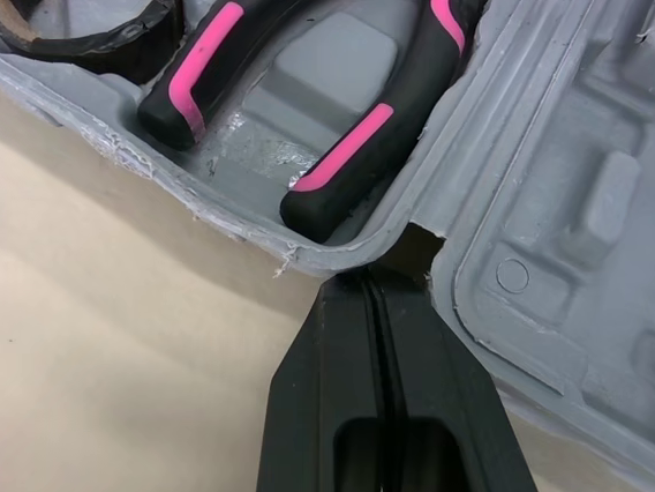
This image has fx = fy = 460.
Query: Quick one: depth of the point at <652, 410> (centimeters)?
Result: 9.7 centimeters.
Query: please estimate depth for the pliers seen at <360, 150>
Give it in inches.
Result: 3.8 inches.
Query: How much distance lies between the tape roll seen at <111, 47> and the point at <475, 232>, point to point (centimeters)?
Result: 9.0 centimeters.
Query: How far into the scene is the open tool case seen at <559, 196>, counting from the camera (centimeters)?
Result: 10.7 centimeters.
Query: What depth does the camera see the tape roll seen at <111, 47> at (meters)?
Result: 0.102 meters.
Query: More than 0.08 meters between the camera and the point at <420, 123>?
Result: Yep.
